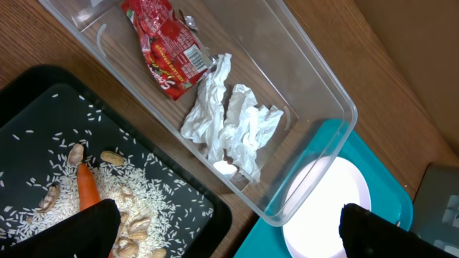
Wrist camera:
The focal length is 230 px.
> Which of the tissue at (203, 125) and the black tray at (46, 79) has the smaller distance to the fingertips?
The tissue
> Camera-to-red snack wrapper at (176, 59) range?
11.0 inches
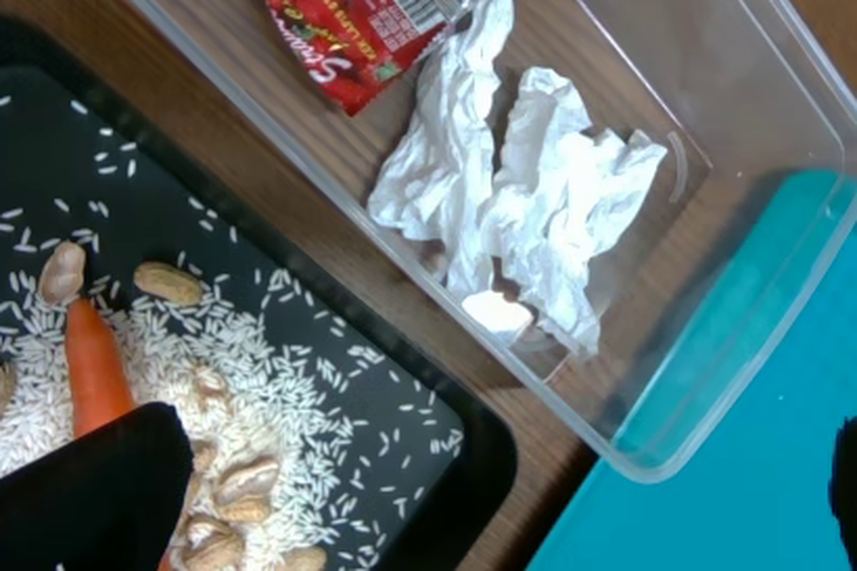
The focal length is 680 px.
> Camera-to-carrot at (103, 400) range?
9.6 inches
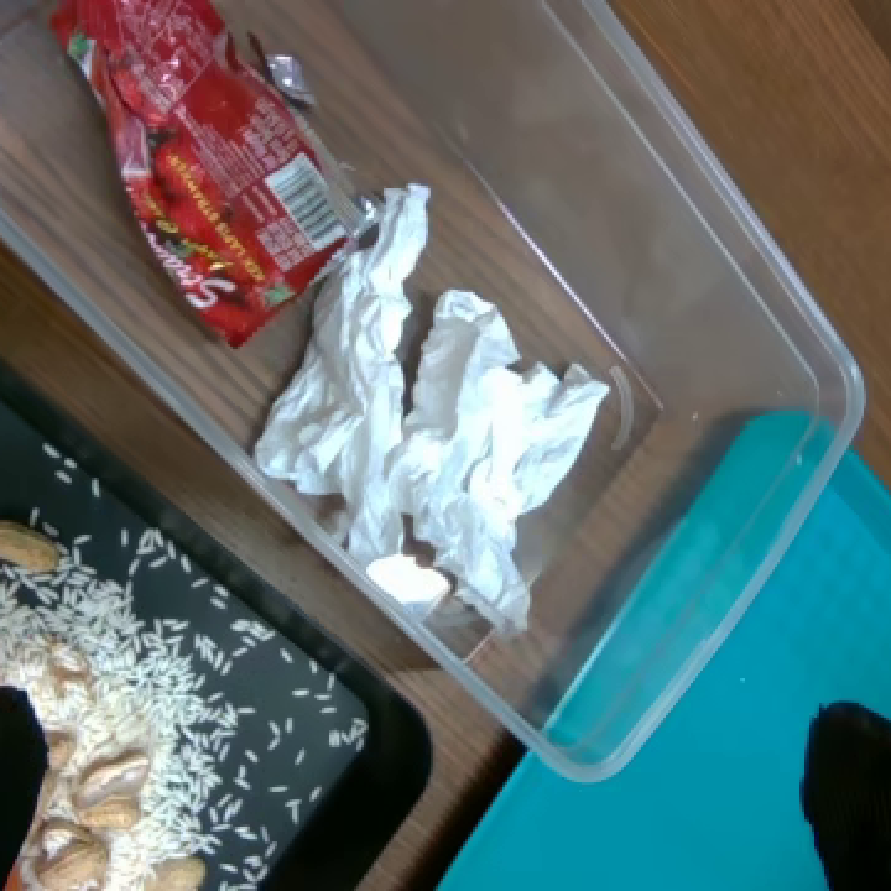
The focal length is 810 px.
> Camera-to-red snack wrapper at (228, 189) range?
11.1 inches
